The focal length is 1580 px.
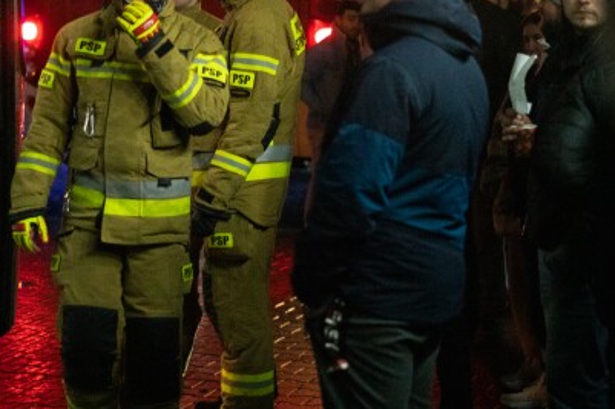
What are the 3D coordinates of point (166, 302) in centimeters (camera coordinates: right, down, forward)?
(-53, 37, 591)

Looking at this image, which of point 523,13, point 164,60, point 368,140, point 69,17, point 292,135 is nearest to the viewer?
point 368,140

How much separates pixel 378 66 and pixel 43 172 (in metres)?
2.03

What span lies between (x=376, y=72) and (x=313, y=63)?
4.18 m

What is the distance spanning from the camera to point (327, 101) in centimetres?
826

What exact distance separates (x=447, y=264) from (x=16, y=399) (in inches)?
139

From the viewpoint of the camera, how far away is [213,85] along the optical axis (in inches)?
233

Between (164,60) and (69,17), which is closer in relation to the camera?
(164,60)

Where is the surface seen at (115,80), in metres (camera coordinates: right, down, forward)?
(-0.71, -0.46, 5.81)

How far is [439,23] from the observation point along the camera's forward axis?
4.39m

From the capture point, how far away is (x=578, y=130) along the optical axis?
4.71 m

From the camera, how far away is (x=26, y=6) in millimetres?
15589

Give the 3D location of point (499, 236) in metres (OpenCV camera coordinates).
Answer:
(1.04, 0.18, 8.67)

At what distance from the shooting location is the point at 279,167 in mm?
6594

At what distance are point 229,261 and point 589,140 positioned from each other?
227 cm

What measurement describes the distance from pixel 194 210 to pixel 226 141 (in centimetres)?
30

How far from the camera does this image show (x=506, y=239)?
7.56 m

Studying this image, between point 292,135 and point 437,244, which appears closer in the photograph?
point 437,244

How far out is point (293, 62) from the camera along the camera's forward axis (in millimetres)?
6514

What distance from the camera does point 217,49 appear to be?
19.8 feet

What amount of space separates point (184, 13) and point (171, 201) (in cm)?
98

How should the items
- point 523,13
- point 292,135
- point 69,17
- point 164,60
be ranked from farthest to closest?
point 69,17 > point 523,13 > point 292,135 > point 164,60

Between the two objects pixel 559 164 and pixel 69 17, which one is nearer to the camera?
pixel 559 164
